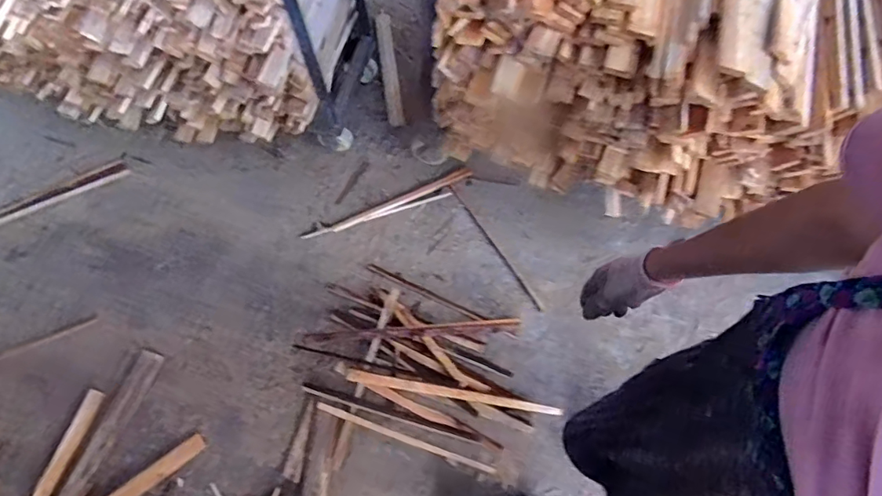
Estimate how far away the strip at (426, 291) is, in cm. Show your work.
Opposite edges: (366, 264), (482, 319)
Actual span ≈ 38.4 cm
Span in the image = sqrt((482 - 366)^2 + (319 - 264)^2) = 128 px
Focal length ≈ 500 px
Depth = focal length * actual span / span in the image = 500 * 38.4 / 128 = 150.0 cm
